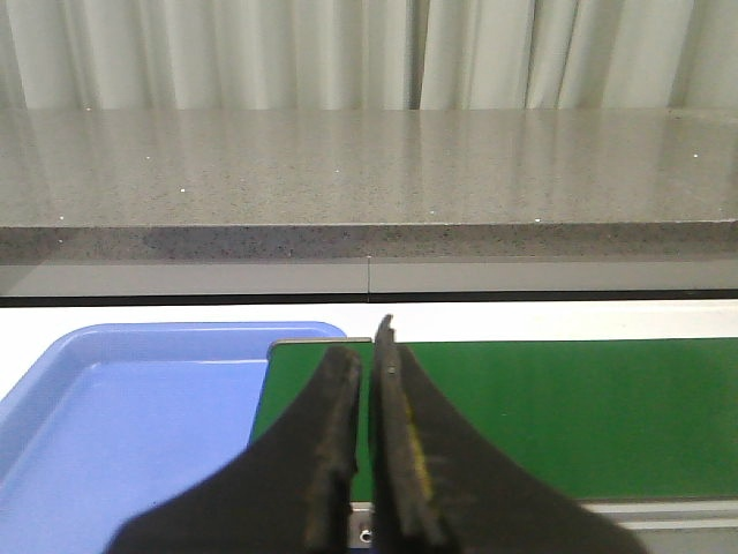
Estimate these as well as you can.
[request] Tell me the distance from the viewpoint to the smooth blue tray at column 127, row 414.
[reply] Looks like 0.463 meters.
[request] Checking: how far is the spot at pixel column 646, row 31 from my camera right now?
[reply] I'd estimate 1.094 meters.
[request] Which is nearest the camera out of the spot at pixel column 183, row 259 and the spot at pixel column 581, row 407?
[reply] Pretty sure it's the spot at pixel column 581, row 407.
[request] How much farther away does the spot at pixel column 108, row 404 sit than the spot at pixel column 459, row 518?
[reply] The spot at pixel column 108, row 404 is 0.410 meters farther back.
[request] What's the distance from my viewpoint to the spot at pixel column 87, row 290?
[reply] It's roughly 0.622 meters from the lens.
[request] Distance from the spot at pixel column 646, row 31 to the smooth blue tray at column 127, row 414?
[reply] Best guess: 1.111 meters.
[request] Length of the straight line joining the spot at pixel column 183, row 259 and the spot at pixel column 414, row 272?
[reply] About 0.247 meters apart.
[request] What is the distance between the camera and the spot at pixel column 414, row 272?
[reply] About 0.612 meters from the camera.
